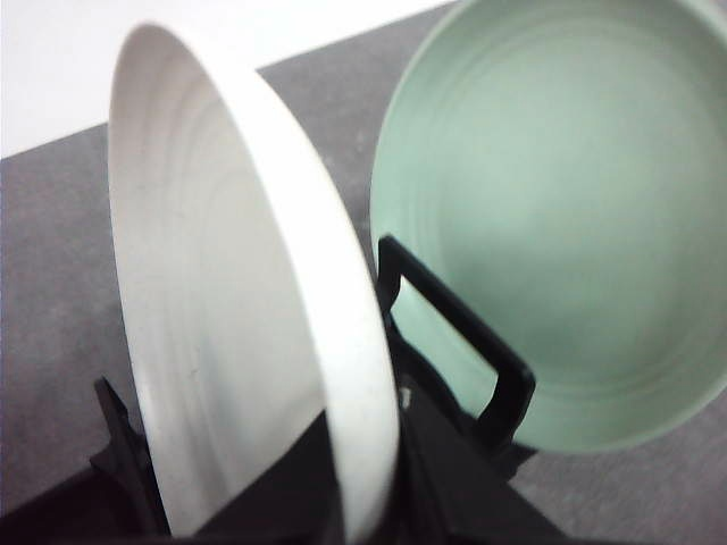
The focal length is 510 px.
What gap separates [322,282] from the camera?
0.085 metres

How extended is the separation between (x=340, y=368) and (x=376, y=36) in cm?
61.9

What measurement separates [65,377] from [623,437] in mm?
305

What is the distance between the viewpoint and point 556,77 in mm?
229

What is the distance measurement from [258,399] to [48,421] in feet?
0.604

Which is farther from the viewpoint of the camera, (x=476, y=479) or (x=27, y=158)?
(x=27, y=158)

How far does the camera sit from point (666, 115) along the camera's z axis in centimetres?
19.5

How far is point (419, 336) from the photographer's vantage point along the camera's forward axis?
29.3 centimetres

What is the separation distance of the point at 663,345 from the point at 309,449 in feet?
0.548

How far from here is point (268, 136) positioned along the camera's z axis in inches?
3.57

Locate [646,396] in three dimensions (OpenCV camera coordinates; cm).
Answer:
(10.6, 4.9, 20.5)

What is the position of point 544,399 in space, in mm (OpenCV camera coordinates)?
(77, 59, 240)

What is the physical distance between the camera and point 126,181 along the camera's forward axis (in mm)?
214

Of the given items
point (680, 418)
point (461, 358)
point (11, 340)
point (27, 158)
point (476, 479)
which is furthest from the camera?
point (27, 158)

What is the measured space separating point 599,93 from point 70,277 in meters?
0.356

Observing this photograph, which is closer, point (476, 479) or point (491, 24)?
point (476, 479)

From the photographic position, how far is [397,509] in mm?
93

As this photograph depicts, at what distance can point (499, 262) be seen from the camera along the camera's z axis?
0.268m

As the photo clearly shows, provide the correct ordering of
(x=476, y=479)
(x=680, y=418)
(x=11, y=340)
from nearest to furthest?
(x=476, y=479) < (x=680, y=418) < (x=11, y=340)

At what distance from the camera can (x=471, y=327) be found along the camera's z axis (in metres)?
0.230

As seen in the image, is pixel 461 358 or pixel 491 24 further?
pixel 461 358

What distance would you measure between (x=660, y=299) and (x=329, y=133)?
1.148 ft

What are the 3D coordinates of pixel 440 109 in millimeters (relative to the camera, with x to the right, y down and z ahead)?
(33, -86, 272)
